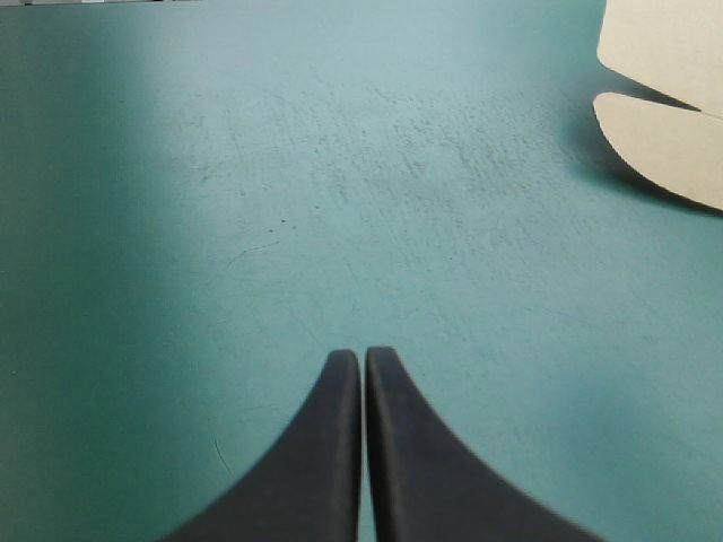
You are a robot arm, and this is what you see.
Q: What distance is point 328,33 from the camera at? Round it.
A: 65 cm
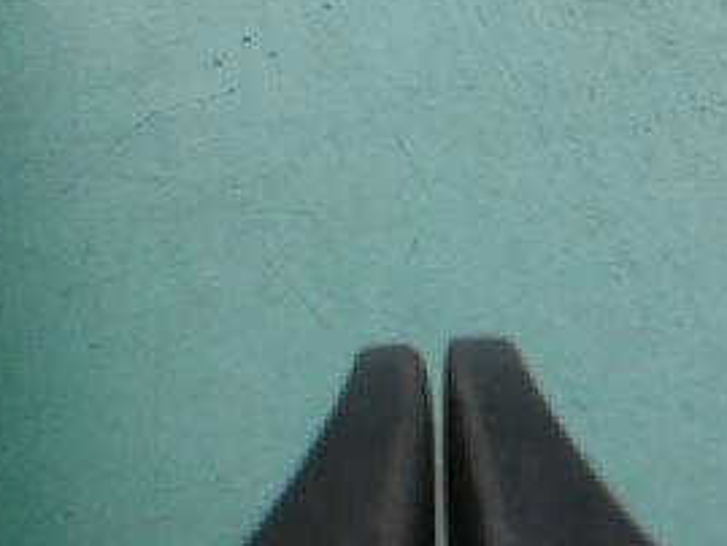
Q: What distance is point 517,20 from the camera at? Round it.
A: 42 cm
